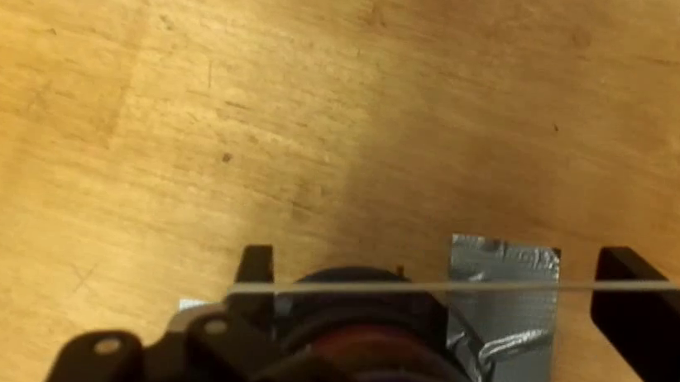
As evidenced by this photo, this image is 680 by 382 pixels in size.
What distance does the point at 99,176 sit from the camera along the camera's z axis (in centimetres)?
27.2

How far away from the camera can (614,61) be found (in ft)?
0.919

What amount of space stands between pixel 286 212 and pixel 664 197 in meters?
0.170

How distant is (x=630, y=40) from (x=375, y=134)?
124mm

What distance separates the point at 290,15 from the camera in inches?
10.96

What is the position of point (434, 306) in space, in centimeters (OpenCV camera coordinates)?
(4.1, 5.0, 26.7)

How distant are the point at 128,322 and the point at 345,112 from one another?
13.5 cm

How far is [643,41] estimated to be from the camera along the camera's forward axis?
28.0cm

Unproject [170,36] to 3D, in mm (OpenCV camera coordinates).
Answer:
(-78, -71, 276)

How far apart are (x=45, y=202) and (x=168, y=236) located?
0.058 meters

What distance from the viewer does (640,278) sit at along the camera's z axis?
143 mm

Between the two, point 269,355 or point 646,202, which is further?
point 646,202

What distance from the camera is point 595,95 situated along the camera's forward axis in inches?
11.00

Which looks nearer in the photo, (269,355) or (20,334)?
(269,355)

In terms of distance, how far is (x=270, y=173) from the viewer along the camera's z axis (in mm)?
274

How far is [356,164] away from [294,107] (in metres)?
0.039

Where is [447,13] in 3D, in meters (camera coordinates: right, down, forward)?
(0.049, -0.082, 0.280)

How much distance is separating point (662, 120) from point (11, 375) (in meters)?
0.313

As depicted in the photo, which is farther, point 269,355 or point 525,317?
point 525,317

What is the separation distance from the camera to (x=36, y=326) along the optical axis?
268 millimetres

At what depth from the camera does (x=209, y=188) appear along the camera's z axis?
273 mm
